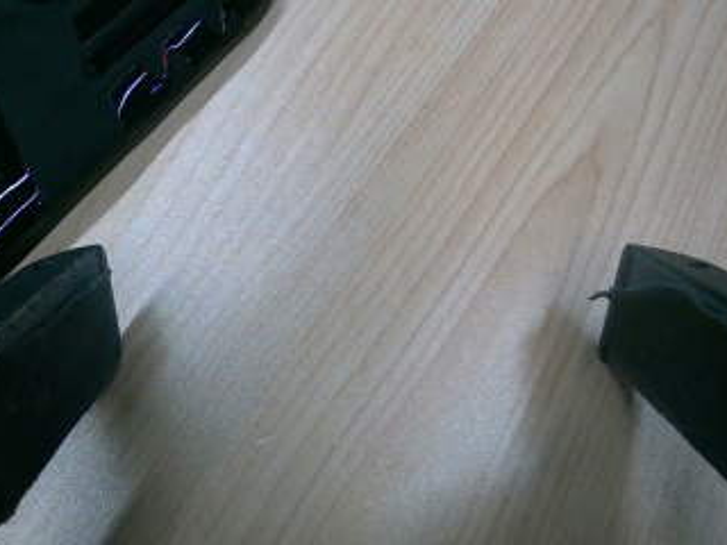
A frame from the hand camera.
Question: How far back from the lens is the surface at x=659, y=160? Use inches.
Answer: 4.7 inches

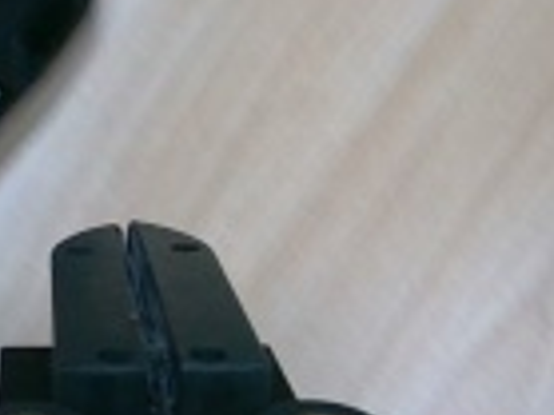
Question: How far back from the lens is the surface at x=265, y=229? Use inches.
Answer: 5.8 inches

